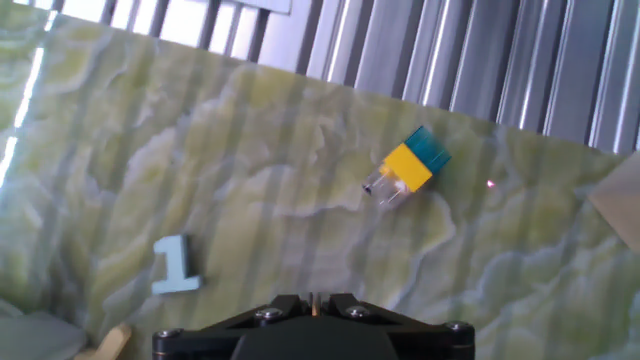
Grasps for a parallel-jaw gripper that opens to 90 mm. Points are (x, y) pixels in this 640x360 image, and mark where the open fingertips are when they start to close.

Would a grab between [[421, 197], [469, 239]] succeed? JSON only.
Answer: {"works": false, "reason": "misses"}

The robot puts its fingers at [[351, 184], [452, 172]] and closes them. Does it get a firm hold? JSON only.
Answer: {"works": true}

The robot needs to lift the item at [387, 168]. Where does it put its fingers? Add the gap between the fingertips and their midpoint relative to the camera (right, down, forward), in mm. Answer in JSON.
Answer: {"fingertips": [[376, 145], [423, 197]], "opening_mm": 54, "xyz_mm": [60, -3, 351]}

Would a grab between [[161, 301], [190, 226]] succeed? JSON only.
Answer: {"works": true}

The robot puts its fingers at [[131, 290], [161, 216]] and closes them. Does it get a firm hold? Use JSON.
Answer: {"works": false, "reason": "slips"}

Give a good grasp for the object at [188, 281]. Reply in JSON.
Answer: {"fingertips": [[163, 223], [194, 304]]}

